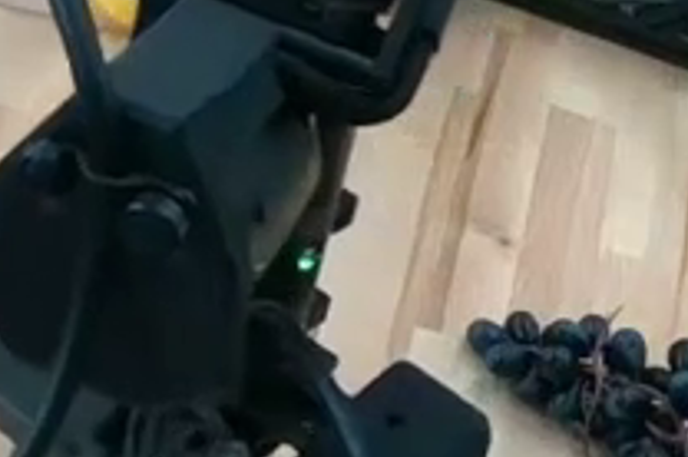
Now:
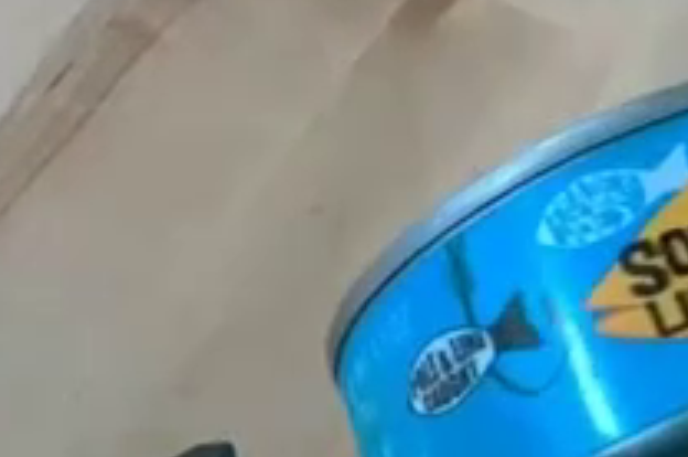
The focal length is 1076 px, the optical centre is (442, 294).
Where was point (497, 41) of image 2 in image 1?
hidden
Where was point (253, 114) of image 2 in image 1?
hidden
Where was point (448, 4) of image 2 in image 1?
hidden
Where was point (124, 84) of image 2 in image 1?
out of view
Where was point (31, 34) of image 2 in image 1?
out of view
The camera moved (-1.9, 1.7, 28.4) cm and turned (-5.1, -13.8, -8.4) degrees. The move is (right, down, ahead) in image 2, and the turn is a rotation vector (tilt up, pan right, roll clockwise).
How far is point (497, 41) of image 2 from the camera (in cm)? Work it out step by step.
Match in image 1: hidden, so can't triangulate
Depth ≈ 21.6 cm
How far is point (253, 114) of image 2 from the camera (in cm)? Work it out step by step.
Match in image 1: hidden, so can't triangulate
Depth ≈ 19.8 cm
